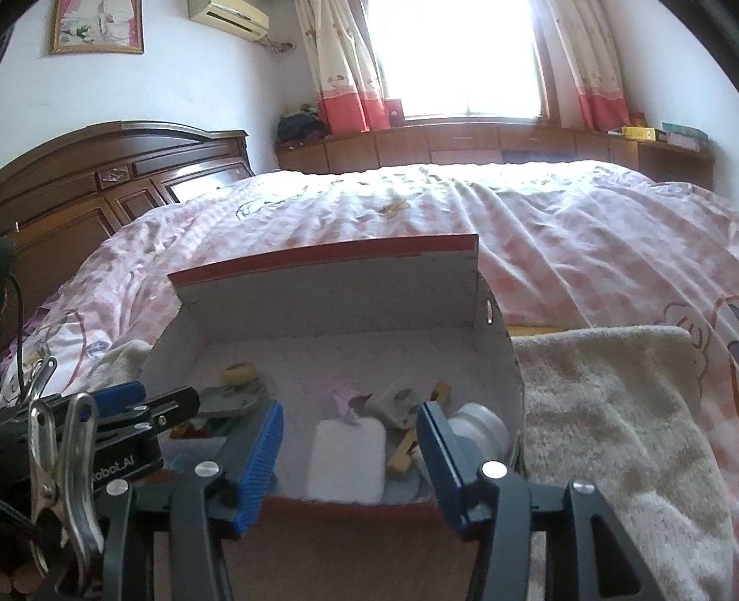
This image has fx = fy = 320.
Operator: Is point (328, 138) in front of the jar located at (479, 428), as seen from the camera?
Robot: No
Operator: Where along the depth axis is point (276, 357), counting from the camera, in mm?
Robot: 273 mm
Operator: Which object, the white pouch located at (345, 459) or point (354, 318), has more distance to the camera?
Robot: Point (354, 318)
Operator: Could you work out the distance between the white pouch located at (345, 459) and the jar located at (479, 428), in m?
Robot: 0.073 m
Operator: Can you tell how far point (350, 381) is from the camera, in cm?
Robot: 23.7 cm
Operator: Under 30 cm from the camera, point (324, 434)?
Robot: Yes
